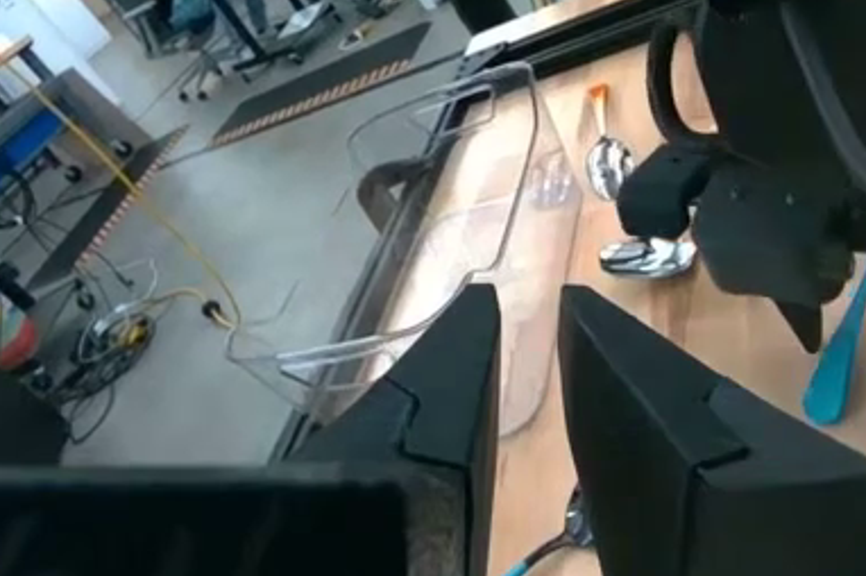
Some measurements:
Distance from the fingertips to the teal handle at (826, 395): 28.4 centimetres.
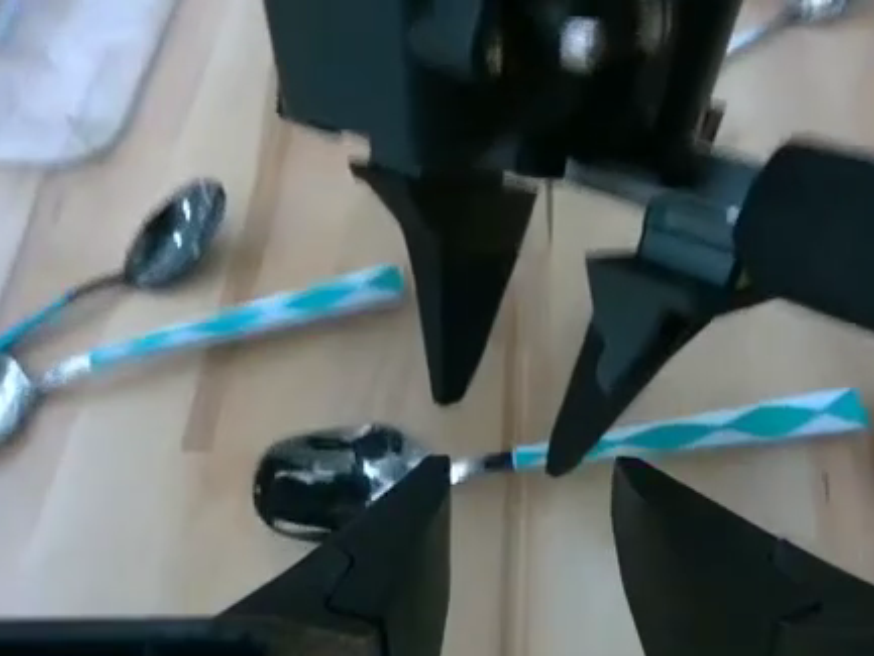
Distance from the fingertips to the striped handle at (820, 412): 15.0 centimetres.
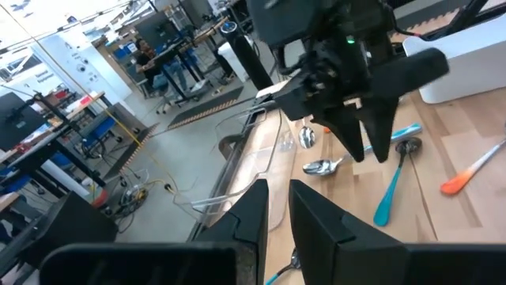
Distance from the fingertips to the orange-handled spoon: 31.5 centimetres.
